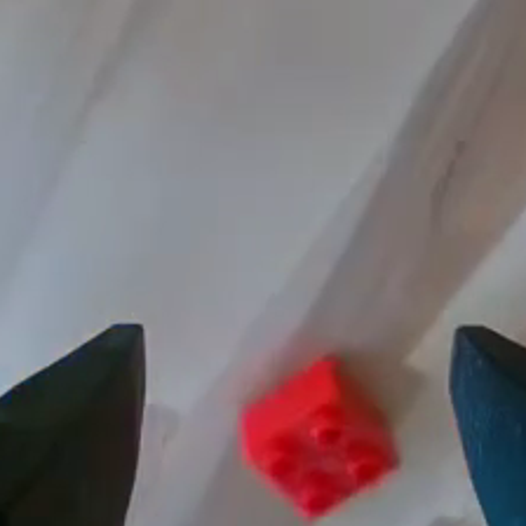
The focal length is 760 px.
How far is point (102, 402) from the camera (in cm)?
8.1
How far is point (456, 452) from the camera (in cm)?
22.8
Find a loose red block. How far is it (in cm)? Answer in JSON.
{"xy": [318, 433], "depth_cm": 20.1}
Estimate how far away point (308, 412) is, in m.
0.203
